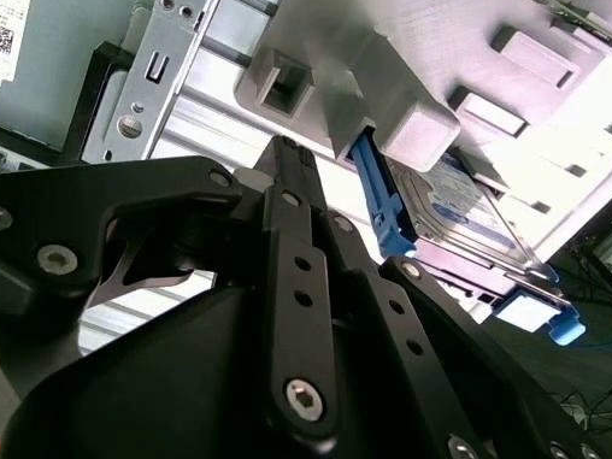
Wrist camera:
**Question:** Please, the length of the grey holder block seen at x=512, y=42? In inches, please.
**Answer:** 2.5 in, roughly.

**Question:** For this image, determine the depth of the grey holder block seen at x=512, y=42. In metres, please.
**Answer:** Looks like 0.313 m.

